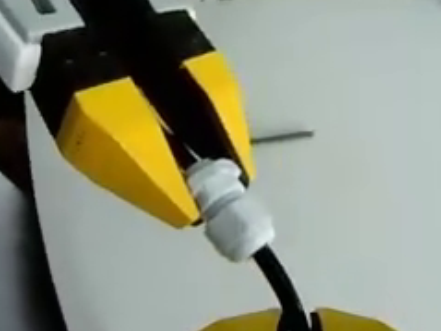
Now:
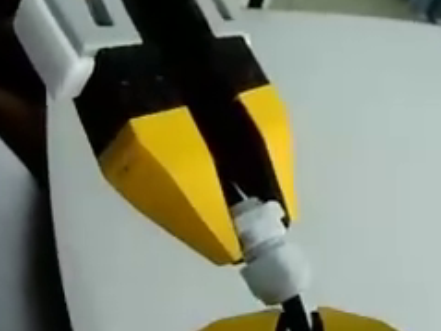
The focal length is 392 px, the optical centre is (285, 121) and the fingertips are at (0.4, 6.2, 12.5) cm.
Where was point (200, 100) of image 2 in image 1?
[144, 71]
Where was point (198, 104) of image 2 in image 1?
[142, 74]
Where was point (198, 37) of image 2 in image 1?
[140, 15]
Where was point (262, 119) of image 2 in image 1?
[209, 82]
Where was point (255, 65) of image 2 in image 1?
[199, 35]
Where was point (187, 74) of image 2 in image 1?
[130, 48]
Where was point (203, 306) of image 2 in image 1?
[206, 306]
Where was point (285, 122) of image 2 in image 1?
[234, 84]
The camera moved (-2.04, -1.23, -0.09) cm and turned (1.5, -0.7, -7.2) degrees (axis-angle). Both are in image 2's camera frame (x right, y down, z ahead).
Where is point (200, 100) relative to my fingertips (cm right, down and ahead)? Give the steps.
Same point in image 1: (144, 71)
Lens distortion: too large to triangulate
Estimated depth: about 13.2 cm
Right of the camera = (x - centre x) * depth / focal length = (200 - 285) * 13.2 / 392 = -2.9 cm
Down from the camera = (y - centre y) * depth / focal length = (100 - 121) * 13.2 / 392 = -0.7 cm
From the fingertips = (right, down, depth) - fingertips = (-2.9, -0.7, 13.2) - (0.4, 6.2, 12.5) = (-3.3, -6.9, 0.7) cm
Is that point where the fingertips would close? no
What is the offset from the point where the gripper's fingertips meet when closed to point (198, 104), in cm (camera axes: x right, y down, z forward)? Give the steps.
Same point in image 1: (142, 74)
Lens distortion: too large to triangulate
Estimated depth: about 13.2 cm
Right of the camera = (x - centre x) * depth / focal length = (198 - 285) * 13.2 / 392 = -2.9 cm
Down from the camera = (y - centre y) * depth / focal length = (104 - 121) * 13.2 / 392 = -0.6 cm
From the fingertips = (right, down, depth) - fingertips = (-2.9, -0.6, 13.2) - (0.4, 6.2, 12.5) = (-3.3, -6.8, 0.7) cm
Is that point where the fingertips would close? no
